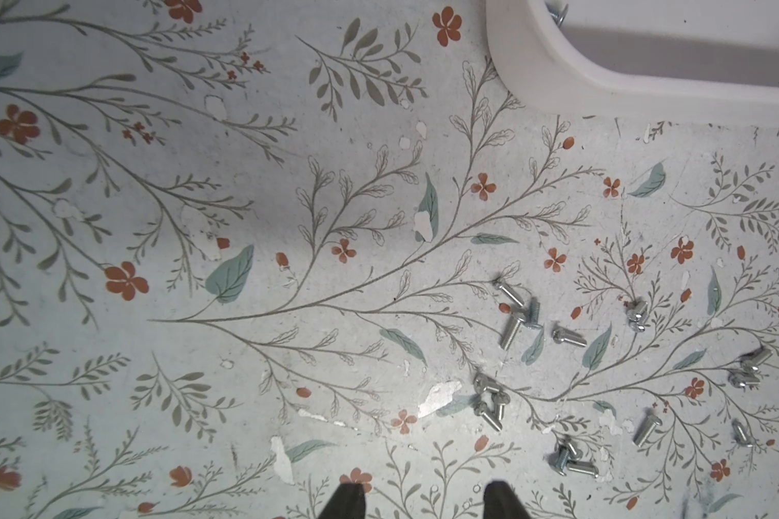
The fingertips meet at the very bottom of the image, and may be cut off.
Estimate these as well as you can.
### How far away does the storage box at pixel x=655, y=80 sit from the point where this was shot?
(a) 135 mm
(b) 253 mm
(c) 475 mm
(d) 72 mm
a

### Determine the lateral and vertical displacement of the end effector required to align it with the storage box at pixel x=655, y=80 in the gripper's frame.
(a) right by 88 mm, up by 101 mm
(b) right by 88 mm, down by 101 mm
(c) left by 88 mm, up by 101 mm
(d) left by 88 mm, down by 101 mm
a

